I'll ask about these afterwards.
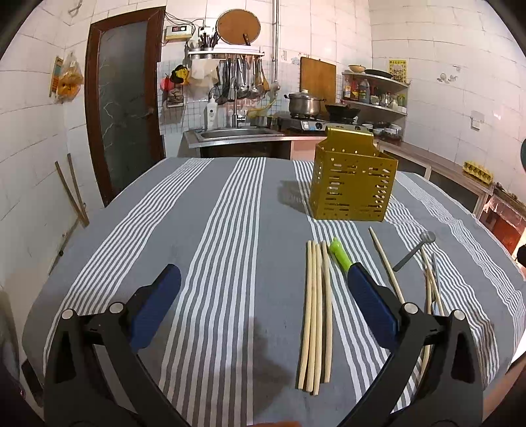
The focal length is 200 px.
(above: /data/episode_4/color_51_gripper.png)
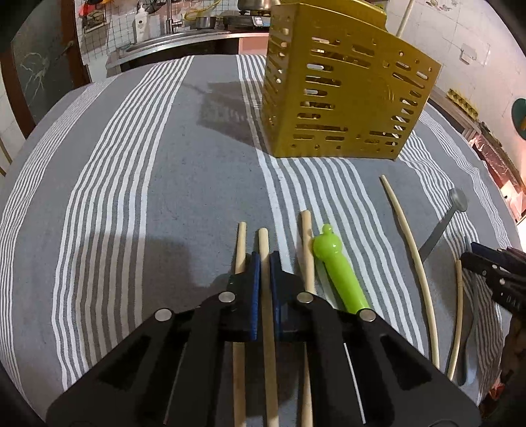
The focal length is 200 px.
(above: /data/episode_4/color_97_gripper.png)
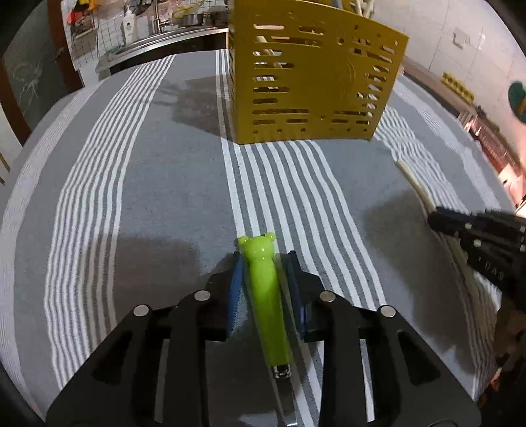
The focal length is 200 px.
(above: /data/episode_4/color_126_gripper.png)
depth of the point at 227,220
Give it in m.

0.134 m

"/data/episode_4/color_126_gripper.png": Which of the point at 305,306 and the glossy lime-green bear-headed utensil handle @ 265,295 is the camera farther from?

the glossy lime-green bear-headed utensil handle @ 265,295

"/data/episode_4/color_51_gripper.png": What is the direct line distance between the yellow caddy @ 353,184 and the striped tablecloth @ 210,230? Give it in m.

0.258 m

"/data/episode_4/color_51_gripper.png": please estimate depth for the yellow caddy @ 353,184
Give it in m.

0.332 m

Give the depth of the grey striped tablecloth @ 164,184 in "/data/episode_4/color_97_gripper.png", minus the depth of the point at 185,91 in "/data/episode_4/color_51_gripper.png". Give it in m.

-1.122 m

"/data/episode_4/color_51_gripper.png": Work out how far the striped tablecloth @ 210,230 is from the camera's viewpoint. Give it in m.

0.323 m

